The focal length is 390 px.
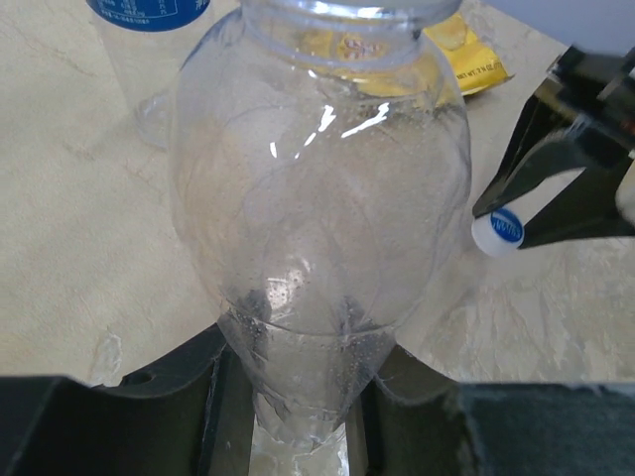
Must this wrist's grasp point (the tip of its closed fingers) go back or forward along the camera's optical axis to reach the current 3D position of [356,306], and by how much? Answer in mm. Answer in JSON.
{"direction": "forward", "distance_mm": 99}

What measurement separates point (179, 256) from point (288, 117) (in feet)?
0.42

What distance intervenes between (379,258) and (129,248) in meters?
0.16

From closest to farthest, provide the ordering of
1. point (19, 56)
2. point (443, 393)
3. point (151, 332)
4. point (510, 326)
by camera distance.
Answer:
point (443, 393) < point (151, 332) < point (510, 326) < point (19, 56)

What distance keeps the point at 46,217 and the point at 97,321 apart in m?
0.08

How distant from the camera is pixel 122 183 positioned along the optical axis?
253 millimetres

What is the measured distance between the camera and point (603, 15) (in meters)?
0.46

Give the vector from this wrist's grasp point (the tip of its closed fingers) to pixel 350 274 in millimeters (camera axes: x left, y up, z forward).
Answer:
(-26, 3, 107)

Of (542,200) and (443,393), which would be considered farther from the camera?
(542,200)

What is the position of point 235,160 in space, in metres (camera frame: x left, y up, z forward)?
(0.061, 0.056, 0.269)

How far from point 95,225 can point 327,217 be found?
14.6cm

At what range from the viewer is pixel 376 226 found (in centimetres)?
27.3

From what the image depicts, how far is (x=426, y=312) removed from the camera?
0.25m

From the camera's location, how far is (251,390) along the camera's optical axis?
0.10 metres

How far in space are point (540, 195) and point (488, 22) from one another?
0.814 ft

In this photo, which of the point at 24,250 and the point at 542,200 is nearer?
the point at 24,250

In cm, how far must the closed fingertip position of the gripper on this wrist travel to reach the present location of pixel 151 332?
11.2

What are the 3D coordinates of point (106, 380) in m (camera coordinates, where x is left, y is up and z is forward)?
(0.112, -0.072, 0.198)

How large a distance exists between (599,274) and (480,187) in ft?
0.37

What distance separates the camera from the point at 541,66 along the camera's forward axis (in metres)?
0.42

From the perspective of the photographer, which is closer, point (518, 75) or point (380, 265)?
point (380, 265)

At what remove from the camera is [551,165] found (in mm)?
179

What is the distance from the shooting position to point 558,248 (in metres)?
0.30

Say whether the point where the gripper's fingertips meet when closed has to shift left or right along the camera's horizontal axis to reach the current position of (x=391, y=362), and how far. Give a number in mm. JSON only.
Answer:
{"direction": "right", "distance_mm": 23}

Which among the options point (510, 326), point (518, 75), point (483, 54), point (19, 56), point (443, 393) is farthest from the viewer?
point (518, 75)

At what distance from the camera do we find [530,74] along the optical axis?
412mm

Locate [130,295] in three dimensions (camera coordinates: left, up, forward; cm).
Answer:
(11.1, -3.1, 22.0)
